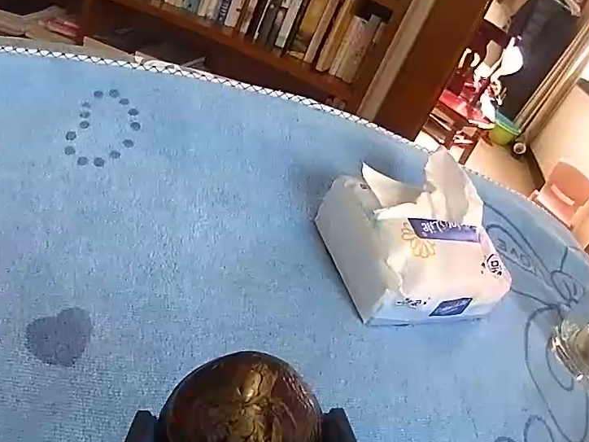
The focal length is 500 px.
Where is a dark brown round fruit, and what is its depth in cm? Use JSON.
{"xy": [242, 421], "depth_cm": 10.7}
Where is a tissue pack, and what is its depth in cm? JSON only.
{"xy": [414, 256], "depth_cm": 28.8}
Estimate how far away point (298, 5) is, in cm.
109.0
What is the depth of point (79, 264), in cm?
25.3
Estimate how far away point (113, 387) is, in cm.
21.4
